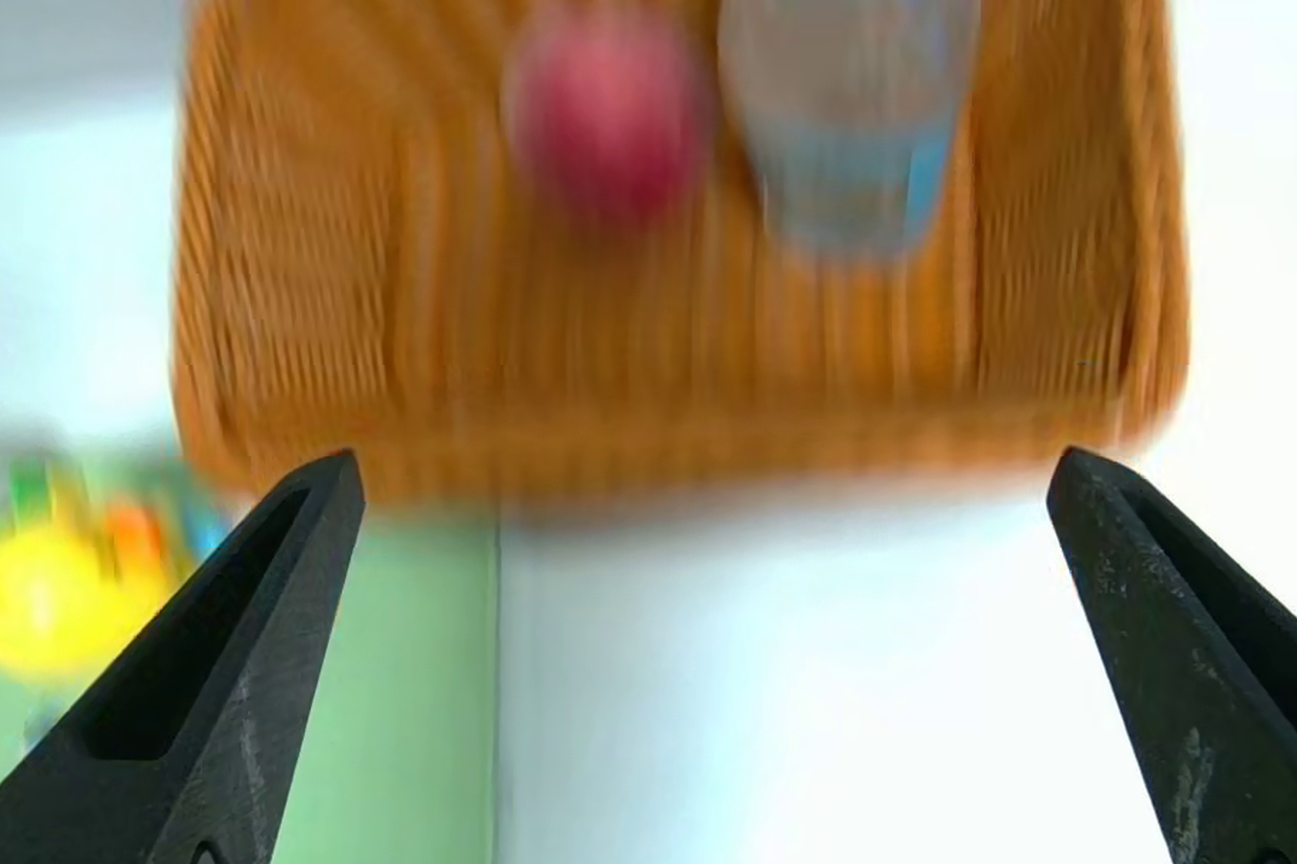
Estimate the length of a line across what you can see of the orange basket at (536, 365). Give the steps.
Real size ≈ 28.5 cm
Edge pixels: (180, 251), (1183, 251)
Apparent size = 1183 − 180 = 1003 px
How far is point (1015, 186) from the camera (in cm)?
29.7
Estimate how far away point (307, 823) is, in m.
0.35
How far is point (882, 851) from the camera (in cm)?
31.8
